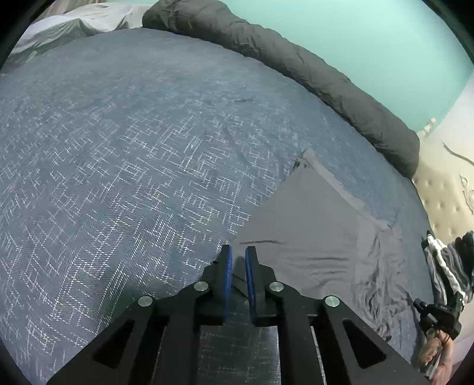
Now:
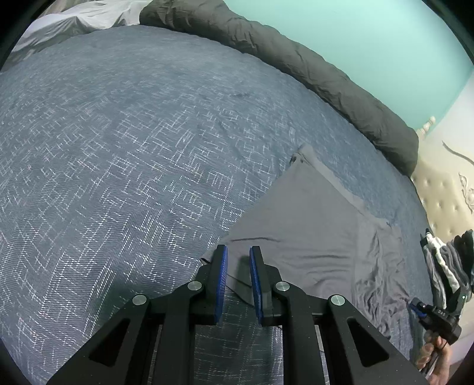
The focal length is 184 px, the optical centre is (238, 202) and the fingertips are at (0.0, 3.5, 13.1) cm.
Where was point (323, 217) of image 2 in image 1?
[325, 219]
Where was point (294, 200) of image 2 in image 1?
[297, 203]
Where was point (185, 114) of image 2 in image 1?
[192, 120]
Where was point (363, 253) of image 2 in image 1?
[364, 255]
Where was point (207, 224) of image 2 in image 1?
[216, 228]
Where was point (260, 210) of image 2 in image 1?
[265, 214]
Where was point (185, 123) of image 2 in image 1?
[192, 128]
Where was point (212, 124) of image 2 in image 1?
[218, 130]
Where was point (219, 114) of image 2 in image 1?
[224, 119]
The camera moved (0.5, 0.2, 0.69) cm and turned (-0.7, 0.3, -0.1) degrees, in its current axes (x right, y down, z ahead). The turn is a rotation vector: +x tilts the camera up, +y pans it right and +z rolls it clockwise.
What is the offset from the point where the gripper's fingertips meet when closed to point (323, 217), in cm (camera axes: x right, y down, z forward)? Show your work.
In image 1: (325, 219)
Lens distortion: small
With the camera's turn undone = (325, 219) rotated by (0.7, -0.3, 0.1) degrees = (324, 217)
Disparity in x = 324 - 323 = 1 px, too small to triangulate
Depth by eye: about 20.7 cm
Right of the camera: about 10.5 cm
Down from the camera: about 1.9 cm
Offset = (right, down, depth) - fingertips = (10.5, 1.9, 20.7) - (0.0, 3.5, 13.1) = (10.5, -1.6, 7.6) cm
Is that point where the fingertips would close? no
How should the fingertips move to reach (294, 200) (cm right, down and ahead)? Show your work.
In image 1: (297, 203)
Lens distortion: small
With the camera's turn undone = (297, 203) rotated by (0.7, -0.3, 0.1) degrees = (296, 201)
Disparity in x = 296 - 294 = 2 px, too small to triangulate
Depth by eye: about 19.7 cm
Right of the camera: about 6.2 cm
Down from the camera: about -0.2 cm
Offset = (right, down, depth) - fingertips = (6.2, -0.2, 19.7) - (0.0, 3.5, 13.1) = (6.2, -3.7, 6.6) cm
Is that point where the fingertips would close? no
